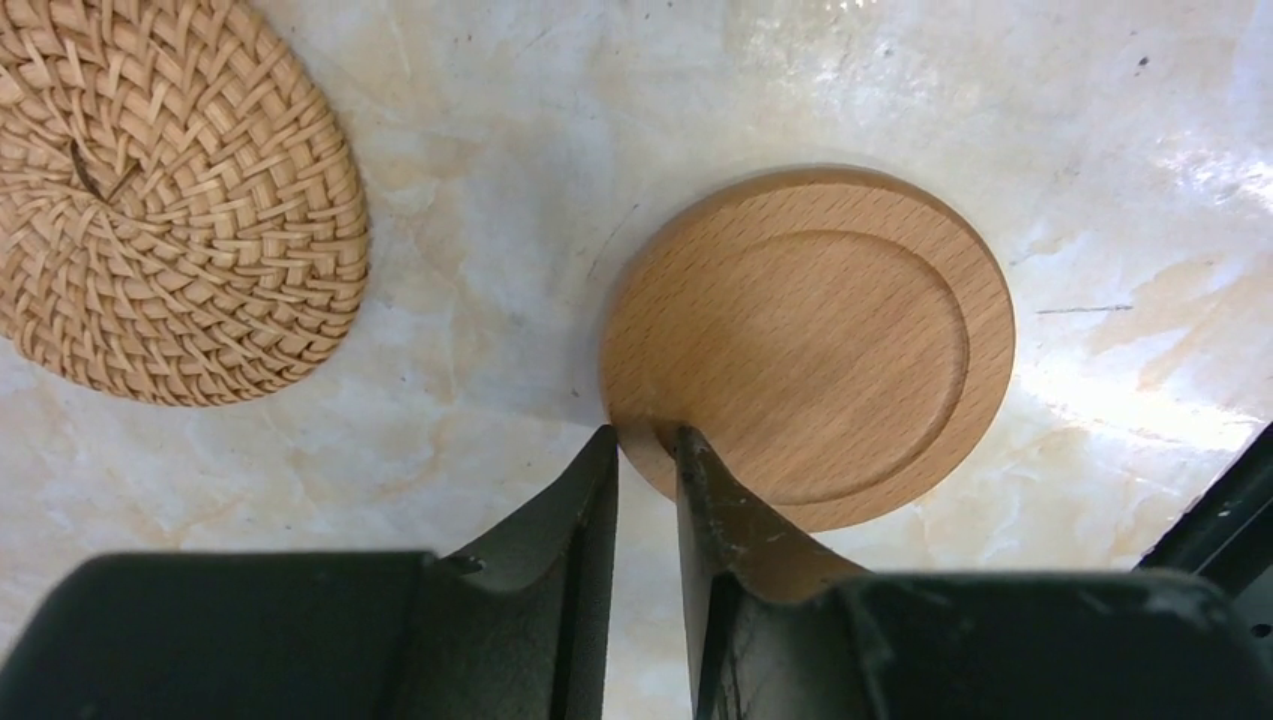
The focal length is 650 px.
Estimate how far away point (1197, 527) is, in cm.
16.8
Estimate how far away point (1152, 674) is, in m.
0.030
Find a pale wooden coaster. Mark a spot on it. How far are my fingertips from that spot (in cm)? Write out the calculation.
Where the fingertips would meet: at (647, 444), depth ≈ 14.9 cm
Pale wooden coaster: at (811, 336), depth ≈ 13.7 cm
Ahead = object depth − fingertip depth = 13.7 − 14.9 = -1.2 cm
Right of the fingertips ≈ 3.5 cm
Down from the fingertips ≈ -2.4 cm
Total distance = √(ahead² + right² + down²) = √((-1.2)² + 3.5² + (-2.4)²) = 4.4 cm
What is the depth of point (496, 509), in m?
0.171
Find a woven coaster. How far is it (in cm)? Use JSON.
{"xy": [183, 206], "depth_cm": 12.7}
